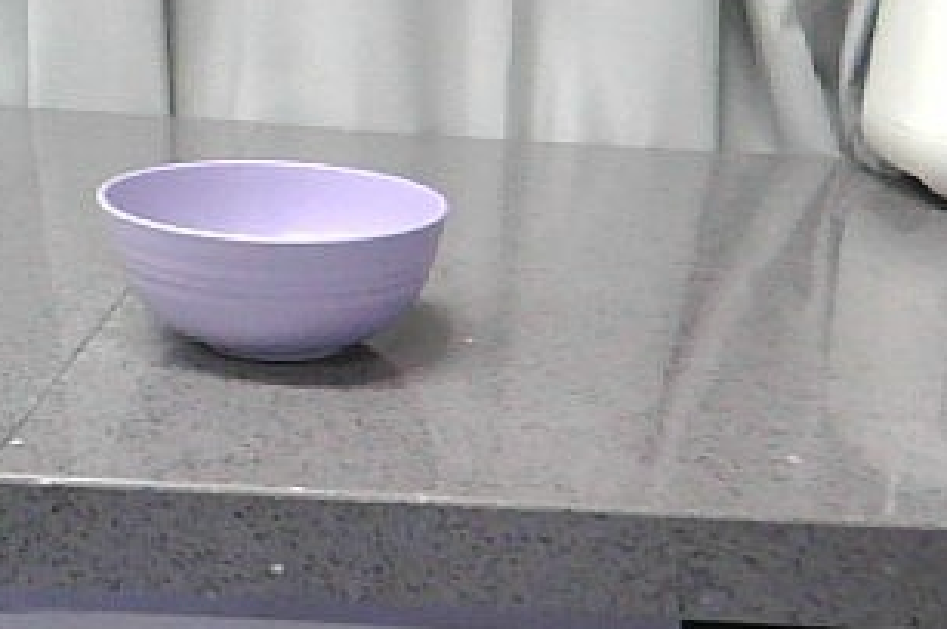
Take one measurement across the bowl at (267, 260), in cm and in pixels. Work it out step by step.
Physical size ≈ 11.2 cm
Endpoints: (124, 260), (433, 260)
Apparent size = 433 − 124 = 309 px
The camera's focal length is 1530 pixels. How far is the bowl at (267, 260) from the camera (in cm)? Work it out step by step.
Distance = focal length × physical size ÷ apparent size = 1530 × 11.2 ÷ 309 = 55.5 cm
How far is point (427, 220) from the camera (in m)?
0.568
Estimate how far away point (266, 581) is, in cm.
48.7
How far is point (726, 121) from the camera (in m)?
1.074
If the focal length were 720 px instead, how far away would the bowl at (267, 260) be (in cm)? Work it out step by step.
Distance = focal length × physical size ÷ apparent size = 720 × 11.2 ÷ 309 = 26.1 cm
